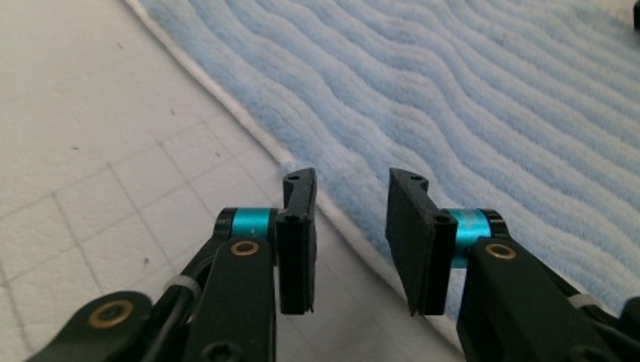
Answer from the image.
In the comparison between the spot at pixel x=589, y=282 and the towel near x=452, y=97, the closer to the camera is the spot at pixel x=589, y=282.
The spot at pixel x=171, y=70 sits 15.9 centimetres from the camera.
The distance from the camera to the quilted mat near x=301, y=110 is 15.2 centimetres.
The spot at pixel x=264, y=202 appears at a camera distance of 12.4 centimetres.
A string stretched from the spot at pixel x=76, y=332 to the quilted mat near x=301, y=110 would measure 12.0 centimetres.
